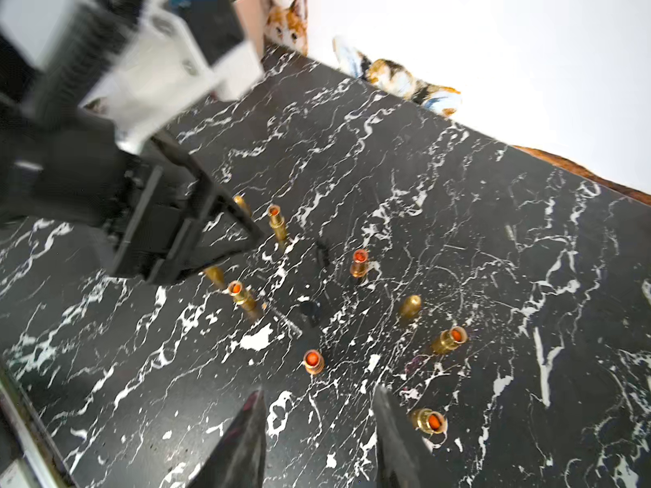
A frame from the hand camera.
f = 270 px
> Estimate depth: pixel (258,282).
Around 14.8 inches.
> As seen in the photo, which lies farther from the camera: pixel (132,187) or pixel (524,198)?
Pixel (524,198).
> Is pixel (400,427) set back farther from the camera than pixel (377,188)? (Y/N)
N.
> How far does pixel (0,283) lie from the point of view of this shot?
Around 15.3 inches.
> Work out how far pixel (370,208) is from the camera's viewpoint.
Around 16.7 inches.
